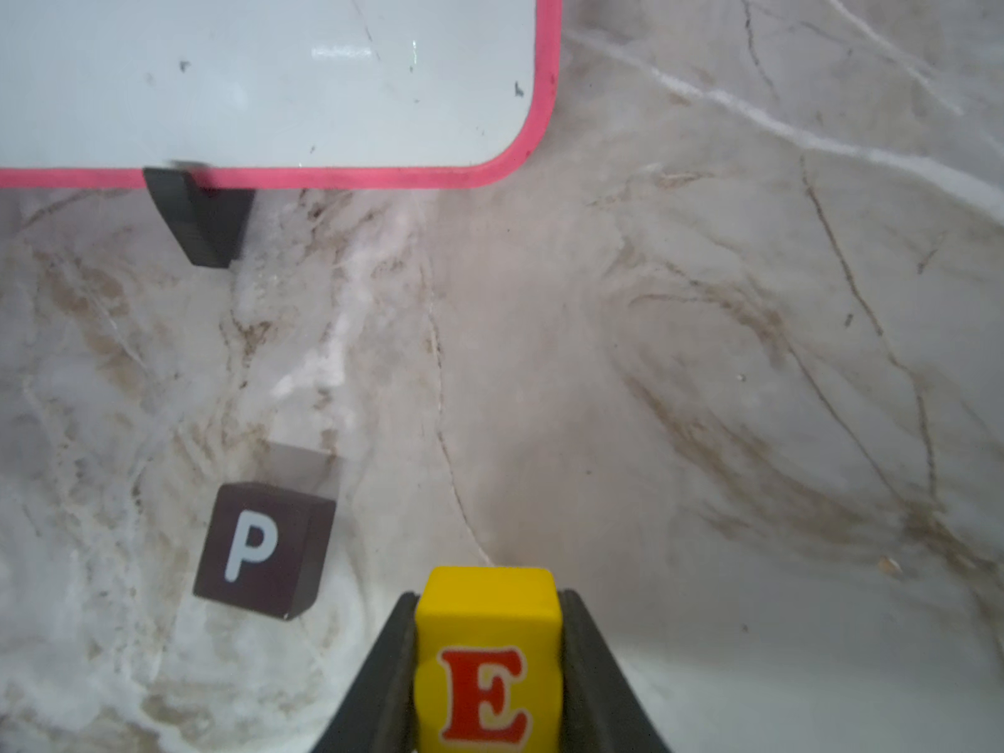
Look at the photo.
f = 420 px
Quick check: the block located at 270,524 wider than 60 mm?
no

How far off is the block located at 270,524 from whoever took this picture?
The camera is 11.9 cm from the block located at 270,524.

